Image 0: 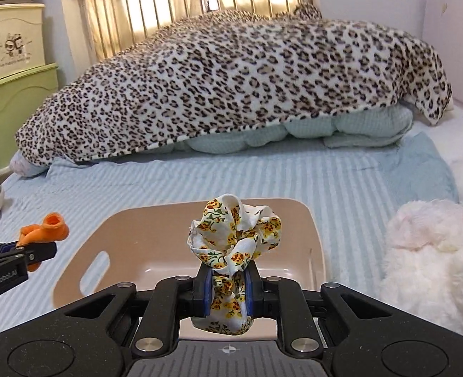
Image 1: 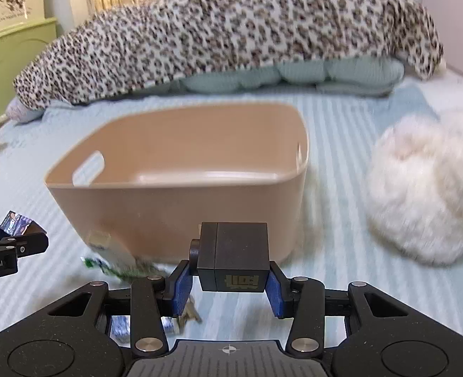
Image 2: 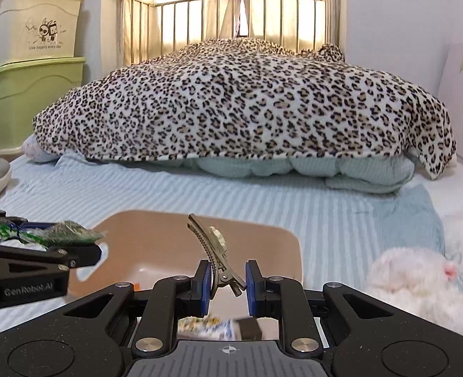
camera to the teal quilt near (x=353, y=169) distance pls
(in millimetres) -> 690 millimeters
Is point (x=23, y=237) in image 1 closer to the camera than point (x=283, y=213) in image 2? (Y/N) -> Y
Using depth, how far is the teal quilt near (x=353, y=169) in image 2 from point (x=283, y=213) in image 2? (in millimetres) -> 261 millimeters
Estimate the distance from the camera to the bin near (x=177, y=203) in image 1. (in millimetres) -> 211 millimeters
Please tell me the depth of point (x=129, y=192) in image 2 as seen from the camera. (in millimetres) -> 705 millimeters
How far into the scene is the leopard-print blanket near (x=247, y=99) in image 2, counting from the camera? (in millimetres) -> 686 millimeters
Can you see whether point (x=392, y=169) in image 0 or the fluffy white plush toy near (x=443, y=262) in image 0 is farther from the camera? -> point (x=392, y=169) in image 0
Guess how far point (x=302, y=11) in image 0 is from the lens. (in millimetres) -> 1059 millimeters
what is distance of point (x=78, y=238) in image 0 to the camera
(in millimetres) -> 496 millimeters
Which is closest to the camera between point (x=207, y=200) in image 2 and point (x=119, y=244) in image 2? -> point (x=119, y=244) in image 2
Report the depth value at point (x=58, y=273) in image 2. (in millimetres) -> 126 millimeters
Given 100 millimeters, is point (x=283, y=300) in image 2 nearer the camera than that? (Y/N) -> Y
